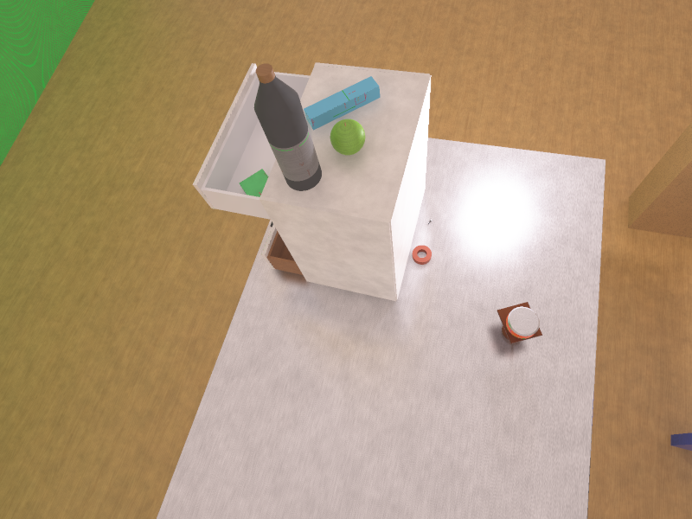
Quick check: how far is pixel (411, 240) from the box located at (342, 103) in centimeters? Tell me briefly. I'd say 56.5 centimetres.
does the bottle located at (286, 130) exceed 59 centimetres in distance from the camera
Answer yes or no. yes
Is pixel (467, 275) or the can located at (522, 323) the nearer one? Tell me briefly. The can located at (522, 323) is in front.
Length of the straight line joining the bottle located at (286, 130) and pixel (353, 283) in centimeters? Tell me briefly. About 64.8 centimetres apart.
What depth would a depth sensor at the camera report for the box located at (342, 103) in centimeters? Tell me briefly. It's about 106.0 centimetres away.
